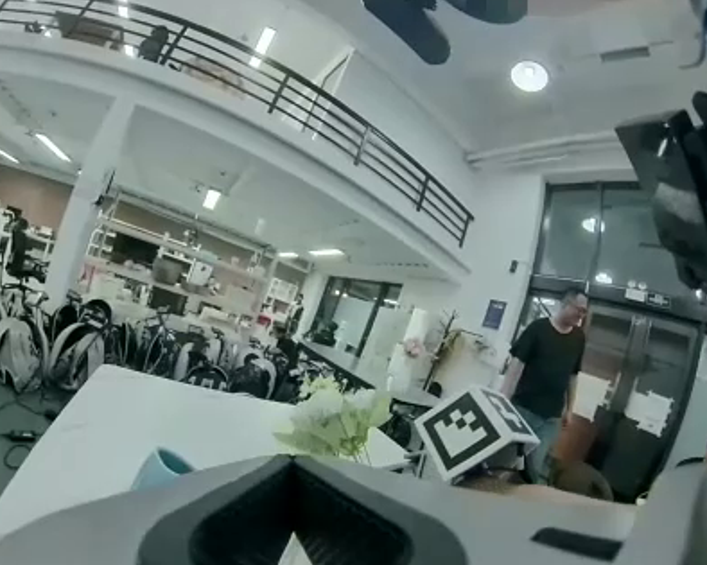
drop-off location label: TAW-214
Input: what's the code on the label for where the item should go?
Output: TAW-214
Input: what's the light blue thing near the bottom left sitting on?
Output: the white table
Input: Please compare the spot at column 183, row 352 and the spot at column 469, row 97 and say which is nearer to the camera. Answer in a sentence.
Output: Out of the spot at column 183, row 352 and the spot at column 469, row 97, closest to the camera is the spot at column 183, row 352.
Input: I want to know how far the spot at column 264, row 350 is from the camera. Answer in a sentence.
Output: The range from the camera to the spot at column 264, row 350 is 2.74 metres.
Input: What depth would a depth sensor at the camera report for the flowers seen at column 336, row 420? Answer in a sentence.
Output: From the lens, the flowers seen at column 336, row 420 is about 0.31 metres away.
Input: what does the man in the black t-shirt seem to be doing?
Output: standing near the doors, looking to the side
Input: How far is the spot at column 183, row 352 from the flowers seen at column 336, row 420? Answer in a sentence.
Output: The spot at column 183, row 352 and the flowers seen at column 336, row 420 sit about 1.83 metres from each other.
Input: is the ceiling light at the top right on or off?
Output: it's switched on.
